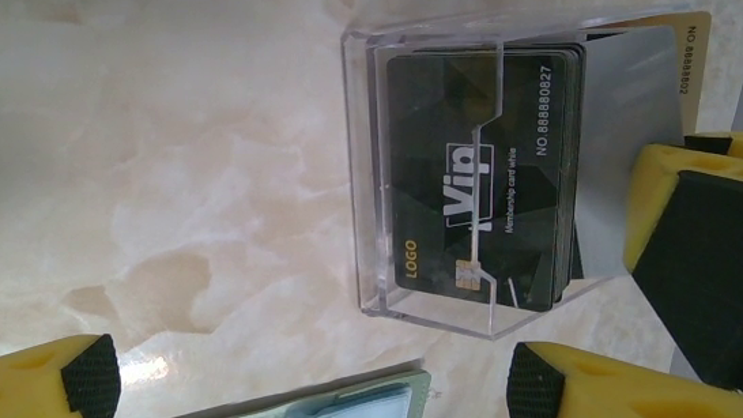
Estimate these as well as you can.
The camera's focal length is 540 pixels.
the black VIP card near 482,180 side relative to gripper (left/right): Right
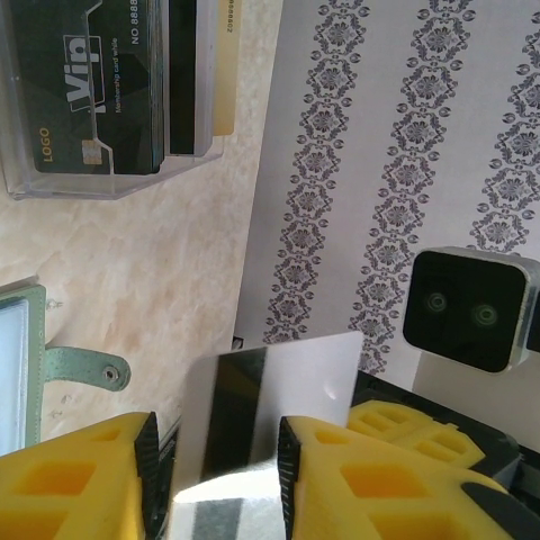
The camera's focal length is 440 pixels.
the grey credit card near 281,377 side relative to gripper (left/right): Right
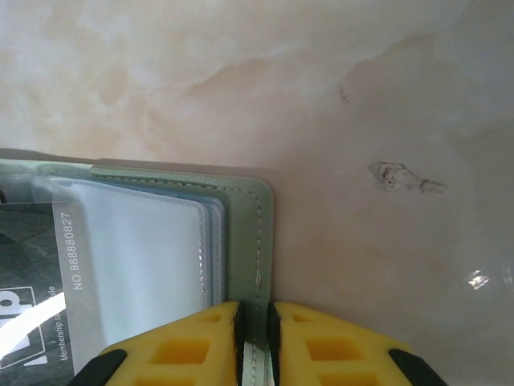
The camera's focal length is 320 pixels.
the dark card near 24,241 side relative to gripper (left/right): Left
